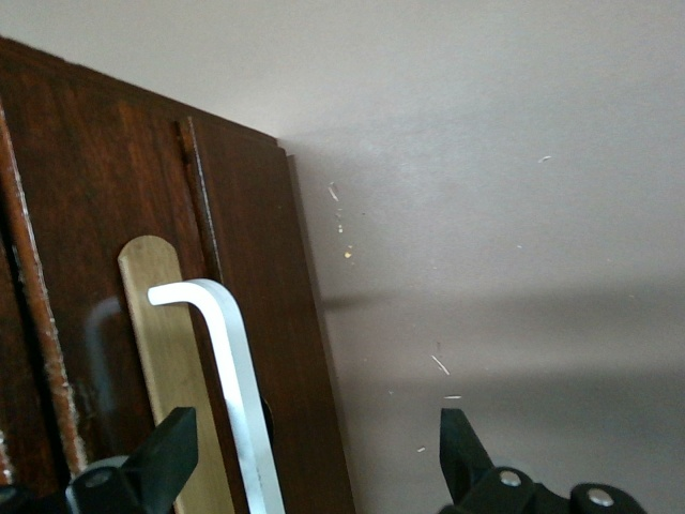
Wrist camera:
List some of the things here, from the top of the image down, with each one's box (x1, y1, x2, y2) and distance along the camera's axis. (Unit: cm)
dark brown wooden door: [0, 40, 354, 514]; 14.8 cm
white door handle: [148, 279, 285, 514]; 15.4 cm

